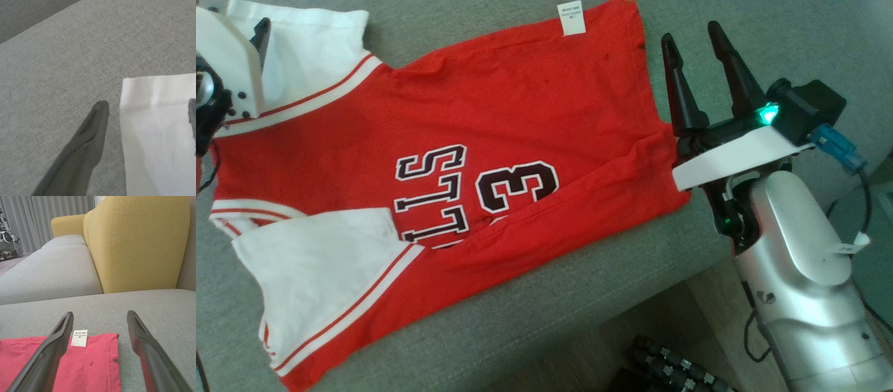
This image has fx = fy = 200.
please estimate depth for pixel (11, 144)
It's about 13.5 centimeters away.
How far does the camera sit from pixel (159, 36)?
Close to 12.8 centimeters.
Which one's further back, pixel (3, 108) or pixel (169, 149)?
Pixel (3, 108) sits farther back.
So how far away from us is pixel (61, 16) in this picture?
About 17.9 centimeters.
So is pixel (75, 114) further from the camera than 6.4 centimeters, would you say?
Yes.
Is pixel (5, 39) less than 55 centimeters out from the lens?
Yes.
Can you measure pixel (61, 16) to pixel (11, 144)?
~10.8 centimeters
